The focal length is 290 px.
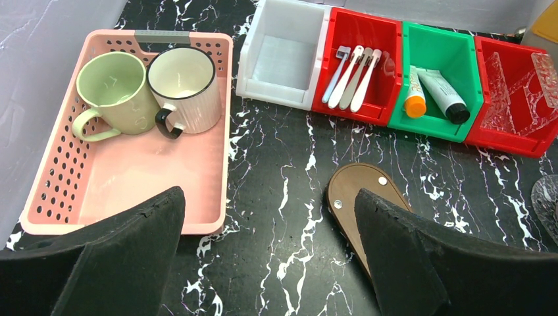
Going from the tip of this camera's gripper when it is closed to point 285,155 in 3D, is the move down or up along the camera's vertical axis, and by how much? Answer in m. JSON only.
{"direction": "up", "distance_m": 0.025}

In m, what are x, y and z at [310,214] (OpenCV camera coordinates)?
(0.052, 0.075, 0.398)

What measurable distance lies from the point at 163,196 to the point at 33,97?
39.1cm

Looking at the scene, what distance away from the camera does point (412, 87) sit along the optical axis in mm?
427

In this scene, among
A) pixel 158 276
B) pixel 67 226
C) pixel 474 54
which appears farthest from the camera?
pixel 474 54

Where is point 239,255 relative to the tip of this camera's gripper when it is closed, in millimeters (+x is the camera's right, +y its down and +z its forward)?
(-43, 105, 219)

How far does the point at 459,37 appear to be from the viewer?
46.3 centimetres

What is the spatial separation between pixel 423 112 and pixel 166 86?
14.36 inches

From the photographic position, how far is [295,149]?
44.0 centimetres

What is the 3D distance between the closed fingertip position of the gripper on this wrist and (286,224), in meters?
0.251

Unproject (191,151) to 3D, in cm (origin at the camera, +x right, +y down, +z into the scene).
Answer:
(-12.2, -1.4, 42.2)

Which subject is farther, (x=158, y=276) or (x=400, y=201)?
(x=400, y=201)

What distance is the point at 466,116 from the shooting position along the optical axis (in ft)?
1.355

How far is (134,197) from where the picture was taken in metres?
0.387

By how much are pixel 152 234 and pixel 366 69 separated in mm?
470

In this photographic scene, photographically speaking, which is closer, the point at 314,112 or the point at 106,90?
the point at 106,90

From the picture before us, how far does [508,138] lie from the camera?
16.78 inches

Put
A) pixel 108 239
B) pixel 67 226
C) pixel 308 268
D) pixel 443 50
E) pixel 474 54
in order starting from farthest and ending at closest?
pixel 443 50 → pixel 474 54 → pixel 308 268 → pixel 67 226 → pixel 108 239

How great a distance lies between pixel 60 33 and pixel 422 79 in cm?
58.4

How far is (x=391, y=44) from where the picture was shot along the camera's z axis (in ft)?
1.533

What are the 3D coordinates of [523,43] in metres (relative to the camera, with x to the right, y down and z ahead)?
(0.424, -0.198, 0.477)

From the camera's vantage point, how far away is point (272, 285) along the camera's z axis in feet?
1.167

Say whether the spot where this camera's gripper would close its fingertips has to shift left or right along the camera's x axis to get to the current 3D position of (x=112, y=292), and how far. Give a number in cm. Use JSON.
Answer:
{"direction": "left", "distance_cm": 4.5}

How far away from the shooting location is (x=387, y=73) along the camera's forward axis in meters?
0.448

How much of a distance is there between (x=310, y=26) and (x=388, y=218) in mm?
470

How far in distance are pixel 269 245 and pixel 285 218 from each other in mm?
42

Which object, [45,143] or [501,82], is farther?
[501,82]
